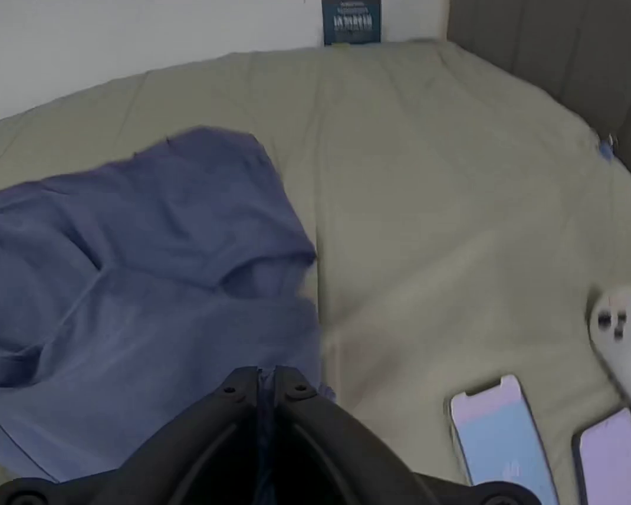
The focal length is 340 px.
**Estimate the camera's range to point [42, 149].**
19.0 in

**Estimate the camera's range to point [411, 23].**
33.4 in

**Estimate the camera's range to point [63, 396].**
6.9 in

